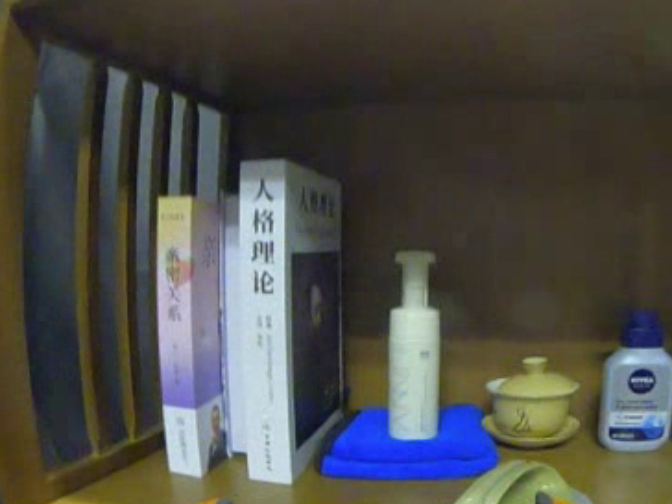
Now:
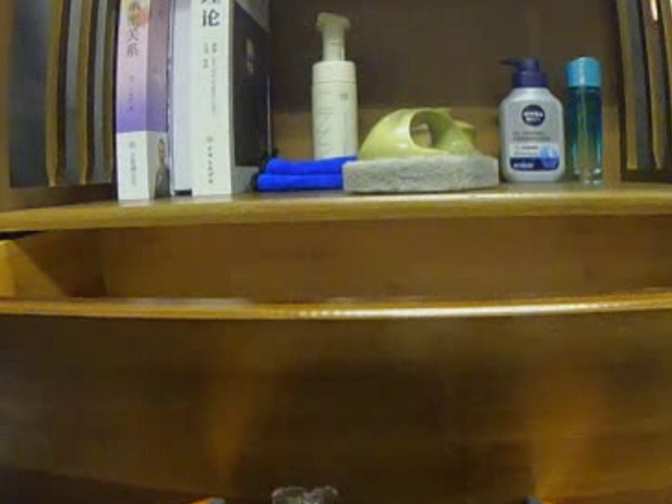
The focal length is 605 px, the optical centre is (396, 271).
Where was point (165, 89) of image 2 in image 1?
[216, 350]
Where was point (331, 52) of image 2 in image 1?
[412, 298]
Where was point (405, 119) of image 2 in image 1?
[491, 499]
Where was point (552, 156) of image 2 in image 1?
[658, 424]
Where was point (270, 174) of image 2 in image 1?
[336, 458]
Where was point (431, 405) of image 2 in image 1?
out of view
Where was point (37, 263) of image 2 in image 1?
out of view
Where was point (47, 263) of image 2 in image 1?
out of view
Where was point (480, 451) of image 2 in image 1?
out of view
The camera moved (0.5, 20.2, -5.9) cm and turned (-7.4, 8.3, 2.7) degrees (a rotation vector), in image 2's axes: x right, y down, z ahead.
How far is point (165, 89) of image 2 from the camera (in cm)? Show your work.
Same point in image 1: (216, 350)
Lens distortion: too large to triangulate
Depth: about 47.9 cm
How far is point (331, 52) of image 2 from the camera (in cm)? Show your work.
Same point in image 1: (412, 298)
Lens distortion: too large to triangulate
Depth: about 55.8 cm
